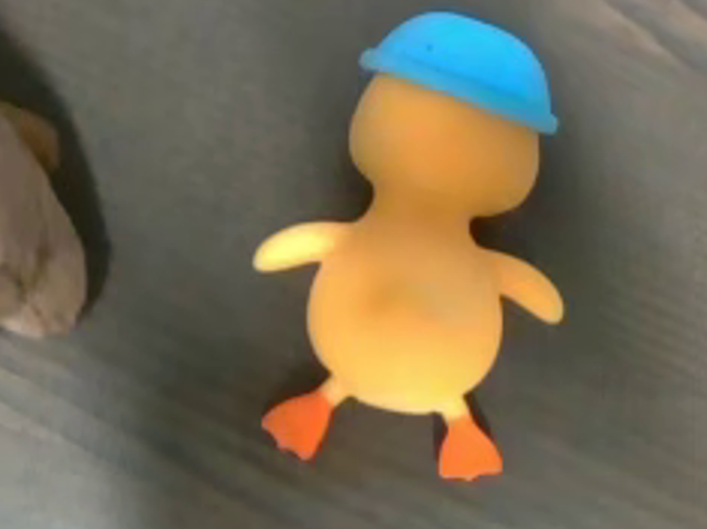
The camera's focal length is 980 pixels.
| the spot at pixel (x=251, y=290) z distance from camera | 27.0 centimetres |
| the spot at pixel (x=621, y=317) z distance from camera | 28.5 centimetres |
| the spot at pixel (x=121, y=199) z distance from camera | 27.2 centimetres |
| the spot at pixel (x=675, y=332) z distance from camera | 28.6 centimetres |
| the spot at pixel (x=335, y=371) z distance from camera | 24.0 centimetres |
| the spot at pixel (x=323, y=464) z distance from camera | 25.9 centimetres |
